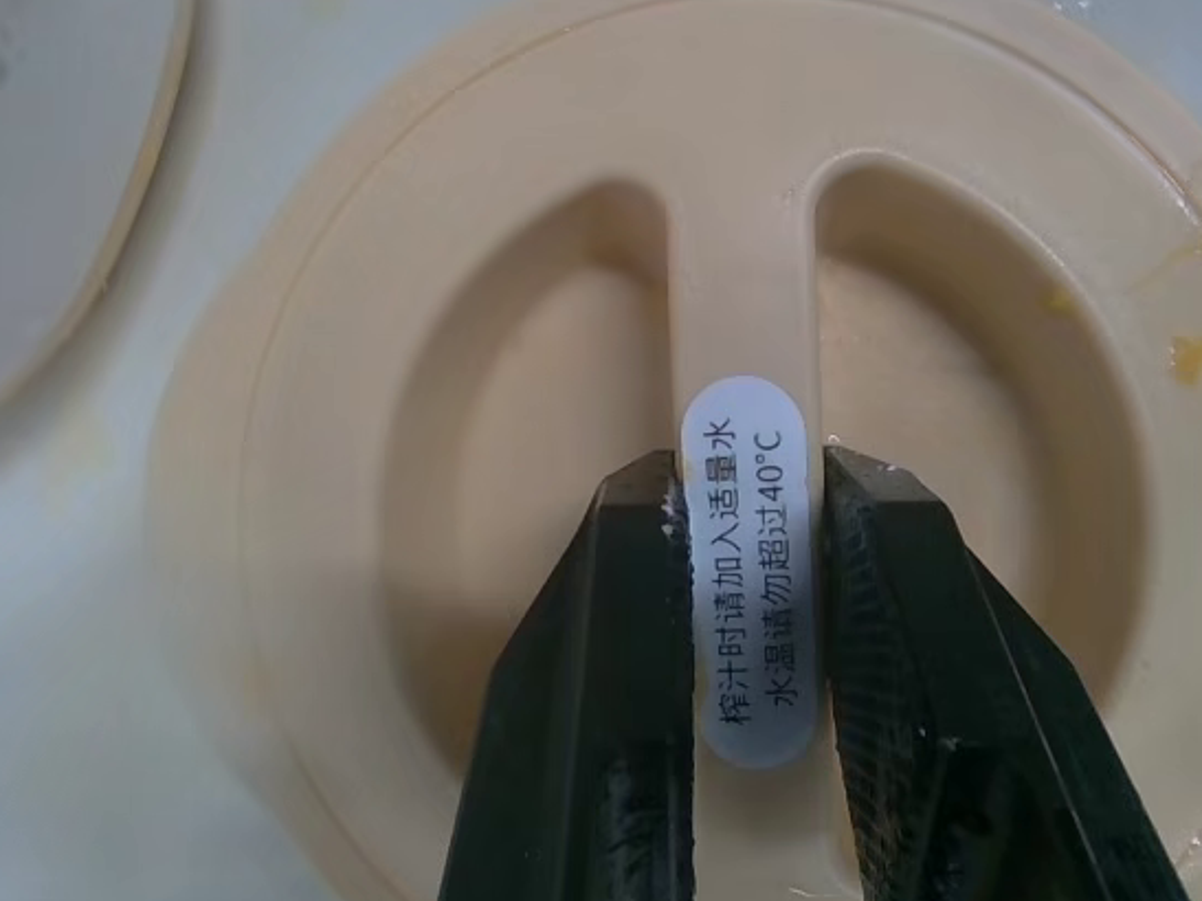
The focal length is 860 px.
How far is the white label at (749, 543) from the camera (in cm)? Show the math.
Physical span ≈ 4.1 cm
Edges: (741, 376), (762, 767)
Apparent span = sqrt((762 - 741)^2 + (767 - 376)^2) = 392 px
Depth = focal length * physical span / apparent span = 860 * 4.1 / 392 = 9.0 cm
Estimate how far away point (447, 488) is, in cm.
11.2
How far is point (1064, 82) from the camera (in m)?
0.10
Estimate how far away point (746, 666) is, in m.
0.09
